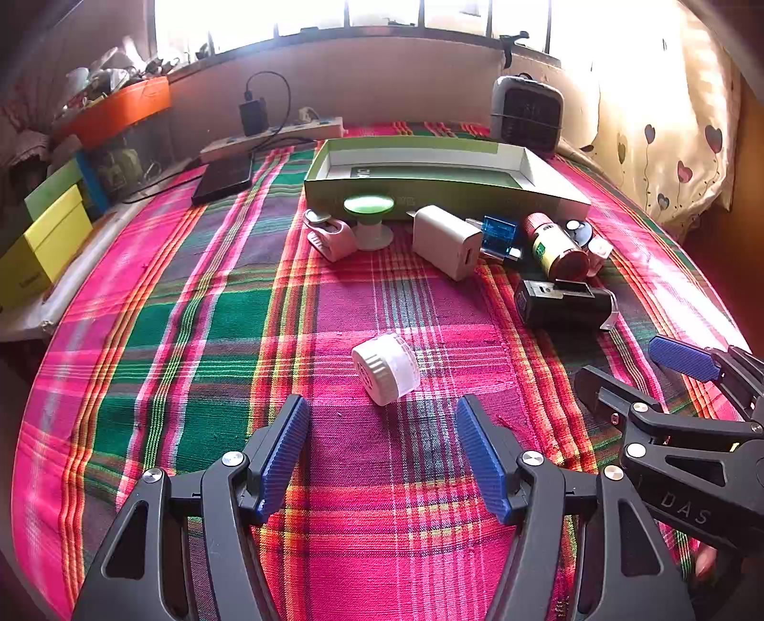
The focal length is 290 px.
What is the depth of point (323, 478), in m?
0.104
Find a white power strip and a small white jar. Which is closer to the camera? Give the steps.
White power strip: at (286, 130), depth ≈ 39.0 cm
Small white jar: at (386, 367), depth ≈ 10.9 cm
Compare the depths: 10.9 < 39.0
Answer: small white jar
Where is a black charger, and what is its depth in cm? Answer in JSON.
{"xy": [253, 115], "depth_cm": 36.7}
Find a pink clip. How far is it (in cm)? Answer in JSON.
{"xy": [328, 234], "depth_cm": 17.4}
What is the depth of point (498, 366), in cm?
13.7
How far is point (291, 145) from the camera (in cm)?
39.0
